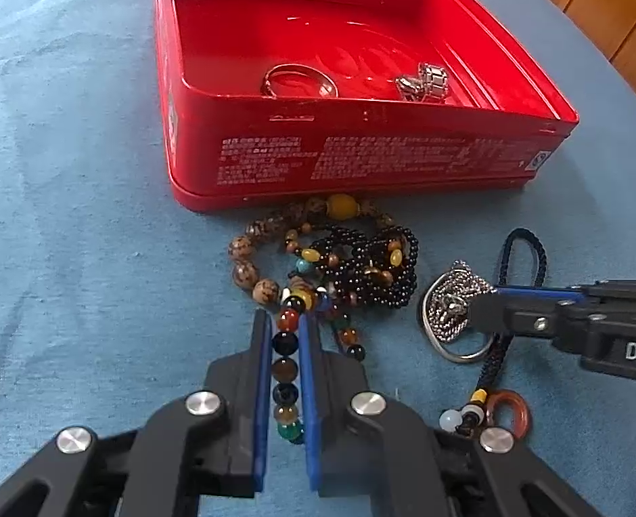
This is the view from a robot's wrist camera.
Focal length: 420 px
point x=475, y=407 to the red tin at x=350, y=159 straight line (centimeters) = 12.6
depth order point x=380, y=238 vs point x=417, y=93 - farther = point x=417, y=93
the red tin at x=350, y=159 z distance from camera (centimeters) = 18.4
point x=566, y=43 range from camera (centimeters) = 54.2
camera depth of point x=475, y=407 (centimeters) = 17.0
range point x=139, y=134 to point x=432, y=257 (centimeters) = 16.7
